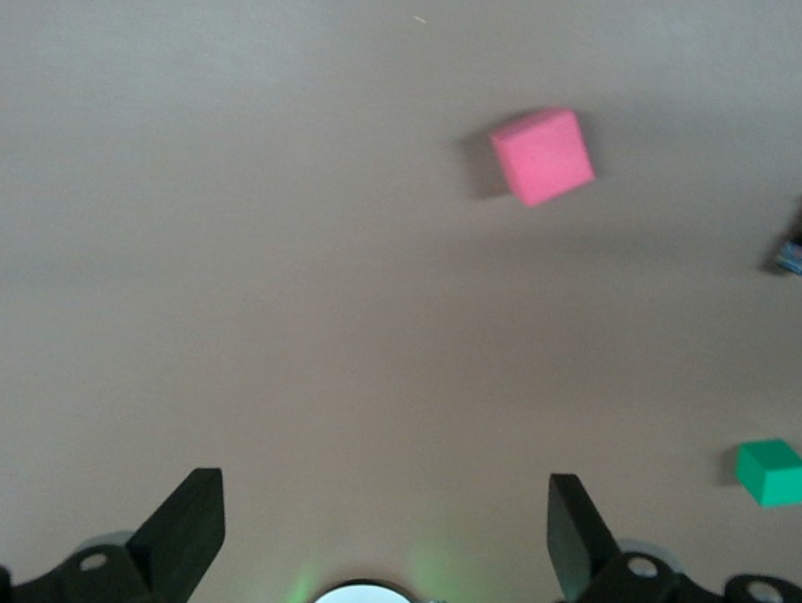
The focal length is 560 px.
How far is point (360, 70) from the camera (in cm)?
47.2
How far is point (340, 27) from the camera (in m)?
0.459
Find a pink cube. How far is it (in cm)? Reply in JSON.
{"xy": [541, 152], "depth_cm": 44.6}
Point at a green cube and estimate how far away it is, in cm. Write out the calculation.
Position in the image: (774, 473)
Edges: (773, 440), (773, 505)
Size in the image = 505 − 440 = 65 px
Actual size ≈ 7.0 cm
Distance = focal length × actual size ÷ size in the image = 560 × 7.0 ÷ 65 = 60.3 cm
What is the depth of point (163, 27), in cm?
45.2
